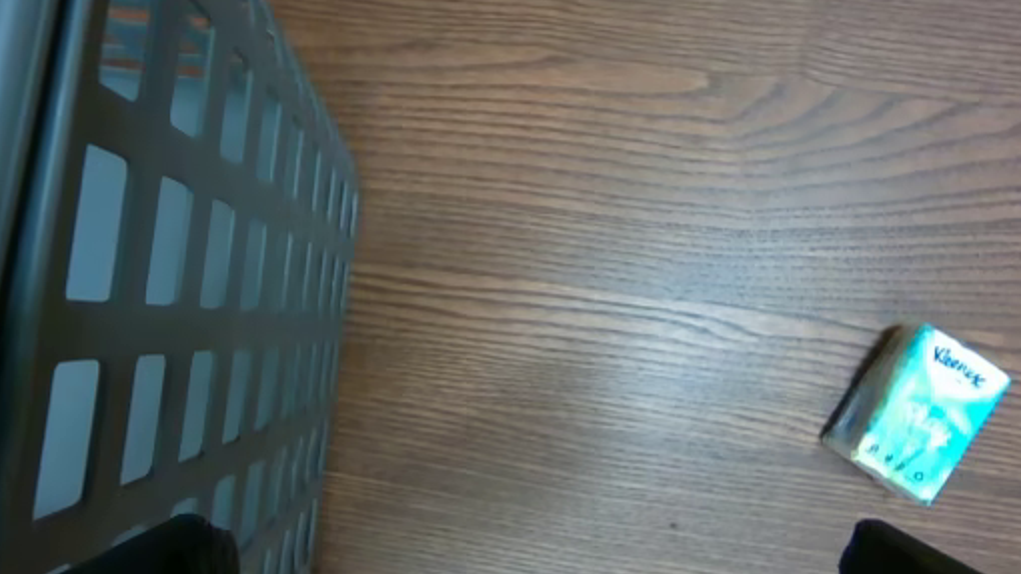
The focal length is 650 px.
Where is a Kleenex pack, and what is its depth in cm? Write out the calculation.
Position in the image: (915, 413)
Endpoints: (870, 475), (959, 342)
Apparent size = √((959 − 870)² + (475 − 342)²) = 160 px
Physical size ≈ 7.7 cm
Depth = focal length × physical size ÷ apparent size = 650 × 7.7 ÷ 160 = 31.3 cm
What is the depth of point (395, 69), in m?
0.347
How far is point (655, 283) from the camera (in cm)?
34.0
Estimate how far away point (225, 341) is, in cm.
16.2
